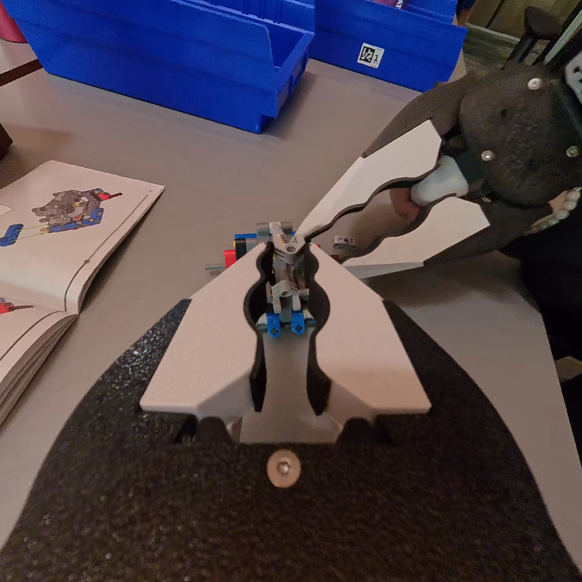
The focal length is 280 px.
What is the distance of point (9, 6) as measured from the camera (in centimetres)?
25.6

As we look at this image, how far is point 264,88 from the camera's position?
0.27 m

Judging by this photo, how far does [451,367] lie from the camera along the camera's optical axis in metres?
0.07

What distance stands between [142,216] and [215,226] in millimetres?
60

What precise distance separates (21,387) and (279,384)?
14.2 centimetres

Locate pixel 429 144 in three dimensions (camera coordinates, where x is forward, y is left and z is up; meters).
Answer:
(0.150, -0.076, 0.081)

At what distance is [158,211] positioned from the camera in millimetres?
235

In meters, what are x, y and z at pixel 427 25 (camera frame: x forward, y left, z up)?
(0.436, -0.222, 0.434)

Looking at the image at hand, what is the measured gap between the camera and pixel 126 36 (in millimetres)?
254

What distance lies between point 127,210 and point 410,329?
232 millimetres

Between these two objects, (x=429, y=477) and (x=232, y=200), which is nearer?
(x=429, y=477)

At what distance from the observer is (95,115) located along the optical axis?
0.29 m

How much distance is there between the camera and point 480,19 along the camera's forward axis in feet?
11.68

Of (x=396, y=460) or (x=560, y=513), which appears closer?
(x=396, y=460)

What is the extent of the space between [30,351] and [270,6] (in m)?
0.48

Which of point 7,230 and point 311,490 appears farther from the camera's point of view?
point 7,230

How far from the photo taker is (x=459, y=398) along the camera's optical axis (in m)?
0.07

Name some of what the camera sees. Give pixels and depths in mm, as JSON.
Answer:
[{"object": "grey table", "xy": [176, 173], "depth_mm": 261}, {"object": "open instruction booklet", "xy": [42, 231], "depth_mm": 192}]
